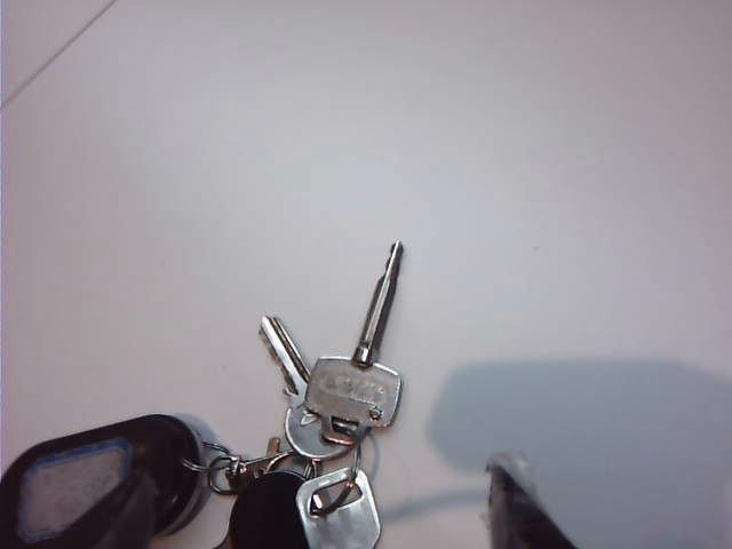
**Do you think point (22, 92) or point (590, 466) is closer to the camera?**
point (590, 466)

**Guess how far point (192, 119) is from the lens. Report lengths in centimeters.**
24.1

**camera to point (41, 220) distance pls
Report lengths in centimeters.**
23.5

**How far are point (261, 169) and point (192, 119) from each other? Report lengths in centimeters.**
5.2

